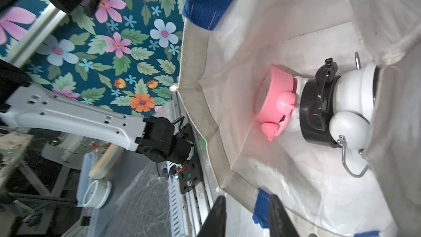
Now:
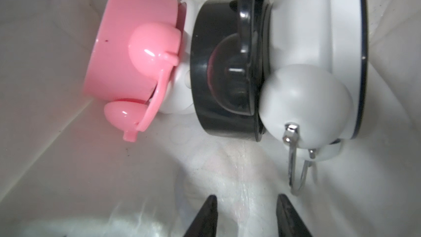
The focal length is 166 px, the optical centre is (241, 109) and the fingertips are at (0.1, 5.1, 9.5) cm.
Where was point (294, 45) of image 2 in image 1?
[346, 101]
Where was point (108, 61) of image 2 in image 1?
[267, 107]
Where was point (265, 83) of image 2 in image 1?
[331, 118]
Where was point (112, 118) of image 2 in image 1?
[263, 129]
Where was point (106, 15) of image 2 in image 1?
[269, 91]
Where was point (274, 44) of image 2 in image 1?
[337, 100]
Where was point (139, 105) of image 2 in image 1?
[275, 124]
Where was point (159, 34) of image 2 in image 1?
[287, 97]
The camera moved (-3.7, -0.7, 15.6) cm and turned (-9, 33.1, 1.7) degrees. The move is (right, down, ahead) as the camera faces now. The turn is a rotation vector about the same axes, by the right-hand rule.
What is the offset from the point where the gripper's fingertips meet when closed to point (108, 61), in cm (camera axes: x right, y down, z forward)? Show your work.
In image 1: (267, 107)
Lens distortion: small
Corrected for the turn = (267, 107) rotated by (9, -33.1, -1.7) degrees = (165, 79)
Disparity in x = 165 - 108 = 57 px
Pixels from centre = 165 - 241 = -76 px
Depth = (focal length * move right - pixels from centre * move ahead) / disparity = (166 * (-3.7) - (-76) * 15.6) / 57 = (-614.2 - (-1185.6)) / 57 = 571.4 / 57 = 10.0 cm
Right of the camera: about -8.1 cm
Down from the camera: about -2.7 cm
From the fingertips = (right, down, depth) - fingertips = (-8.1, -2.7, 10.0) - (0.1, 5.1, 9.5) = (-8.2, -7.8, 0.5) cm
Between the fingers? no
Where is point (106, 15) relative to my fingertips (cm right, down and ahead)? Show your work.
In image 1: (269, 91)
Lens distortion: small
Corrected for the turn = (269, 91) rotated by (9, -33.1, -1.7) degrees = (167, 61)
Disparity in x = 167 - 106 = 61 px
Pixels from centre = 167 - 241 = -74 px
Depth = (focal length * move right - pixels from centre * move ahead) / disparity = (166 * (-3.7) - (-74) * 15.6) / 61 = (-614.2 - (-1154.4)) / 61 = 540.2 / 61 = 8.9 cm
Right of the camera: about -7.3 cm
Down from the camera: about -4.8 cm
From the fingertips = (right, down, depth) - fingertips = (-7.3, -4.8, 8.9) - (0.1, 5.1, 9.5) = (-7.4, -9.9, -0.6) cm
Between the fingers? no
